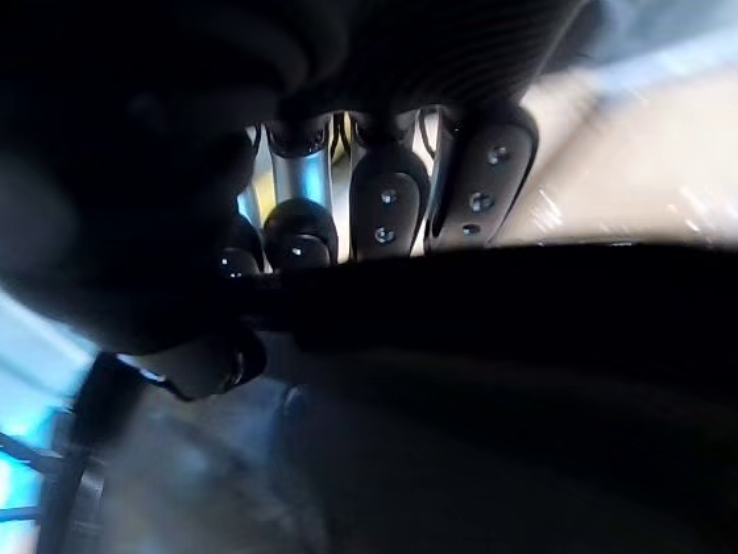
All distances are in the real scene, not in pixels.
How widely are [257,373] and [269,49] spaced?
64 mm

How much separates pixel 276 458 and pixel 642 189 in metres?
0.18

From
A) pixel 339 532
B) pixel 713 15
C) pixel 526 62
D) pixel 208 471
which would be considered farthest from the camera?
pixel 713 15

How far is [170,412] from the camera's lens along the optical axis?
119 mm

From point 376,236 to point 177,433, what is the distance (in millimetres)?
84

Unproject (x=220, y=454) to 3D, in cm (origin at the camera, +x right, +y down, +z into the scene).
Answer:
(-4.0, 4.8, 10.2)

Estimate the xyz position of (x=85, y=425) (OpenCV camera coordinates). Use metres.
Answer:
(-0.100, 0.052, 0.132)

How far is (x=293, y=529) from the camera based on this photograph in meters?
0.08

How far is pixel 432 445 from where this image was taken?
0.247ft

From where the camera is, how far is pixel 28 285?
0.06m

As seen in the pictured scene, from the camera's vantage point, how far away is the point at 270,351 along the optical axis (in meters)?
0.08

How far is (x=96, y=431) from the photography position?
4.93 inches

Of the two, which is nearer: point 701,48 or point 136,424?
point 136,424

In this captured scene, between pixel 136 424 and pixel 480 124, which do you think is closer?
pixel 480 124

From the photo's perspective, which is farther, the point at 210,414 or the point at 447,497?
the point at 210,414

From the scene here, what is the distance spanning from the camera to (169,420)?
0.12m

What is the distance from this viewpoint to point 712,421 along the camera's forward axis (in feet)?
0.14

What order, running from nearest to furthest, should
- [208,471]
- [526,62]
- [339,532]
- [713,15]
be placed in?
1. [526,62]
2. [339,532]
3. [208,471]
4. [713,15]

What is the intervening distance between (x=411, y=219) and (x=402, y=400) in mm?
40

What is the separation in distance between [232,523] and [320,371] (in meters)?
0.05

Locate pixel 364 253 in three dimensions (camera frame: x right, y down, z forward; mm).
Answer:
(-1, -5, 98)

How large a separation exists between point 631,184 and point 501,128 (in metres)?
0.15

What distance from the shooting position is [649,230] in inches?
6.74
